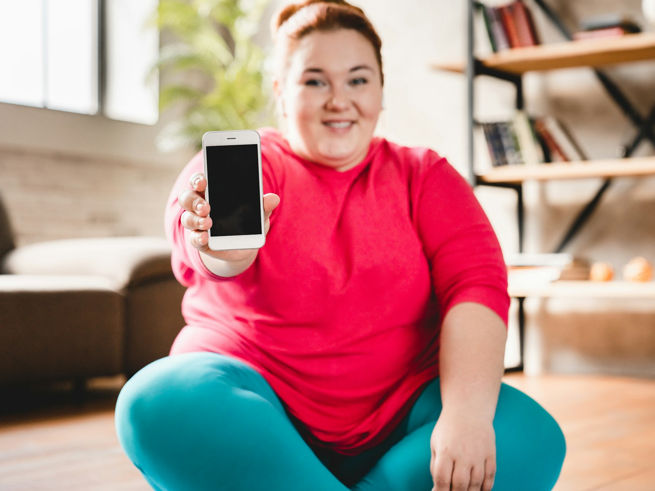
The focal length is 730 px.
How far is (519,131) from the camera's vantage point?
2679 mm

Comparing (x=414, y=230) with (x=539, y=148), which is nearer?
(x=414, y=230)

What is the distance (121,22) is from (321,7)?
2.94m

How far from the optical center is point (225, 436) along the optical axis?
81cm

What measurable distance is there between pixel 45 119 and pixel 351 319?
261 cm

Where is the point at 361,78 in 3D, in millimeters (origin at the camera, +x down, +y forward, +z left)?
(-235, 1026, -48)

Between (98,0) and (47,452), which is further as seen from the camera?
(98,0)

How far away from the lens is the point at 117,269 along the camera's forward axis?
217 centimetres

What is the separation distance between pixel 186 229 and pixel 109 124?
2.72 metres

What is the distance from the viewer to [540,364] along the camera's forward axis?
9.29ft

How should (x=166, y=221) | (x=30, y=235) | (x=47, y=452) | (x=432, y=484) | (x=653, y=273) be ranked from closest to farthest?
1. (x=432, y=484)
2. (x=166, y=221)
3. (x=47, y=452)
4. (x=653, y=273)
5. (x=30, y=235)

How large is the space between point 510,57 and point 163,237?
196 cm

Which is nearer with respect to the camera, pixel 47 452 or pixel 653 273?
pixel 47 452

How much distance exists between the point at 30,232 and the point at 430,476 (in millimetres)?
2744

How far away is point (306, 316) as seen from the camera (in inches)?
37.6

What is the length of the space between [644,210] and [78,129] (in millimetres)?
2401

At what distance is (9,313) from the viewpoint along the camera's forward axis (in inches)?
75.1

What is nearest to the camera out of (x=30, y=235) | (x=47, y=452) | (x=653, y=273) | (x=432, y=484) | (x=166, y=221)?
(x=432, y=484)

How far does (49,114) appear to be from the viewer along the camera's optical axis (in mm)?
3175

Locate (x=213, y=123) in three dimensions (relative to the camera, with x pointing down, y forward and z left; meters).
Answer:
(-0.60, 3.57, 0.56)

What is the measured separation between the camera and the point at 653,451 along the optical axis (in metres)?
1.53

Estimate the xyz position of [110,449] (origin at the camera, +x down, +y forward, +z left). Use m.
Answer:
(0.44, 1.57, 0.47)

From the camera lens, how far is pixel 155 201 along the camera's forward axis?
3693mm
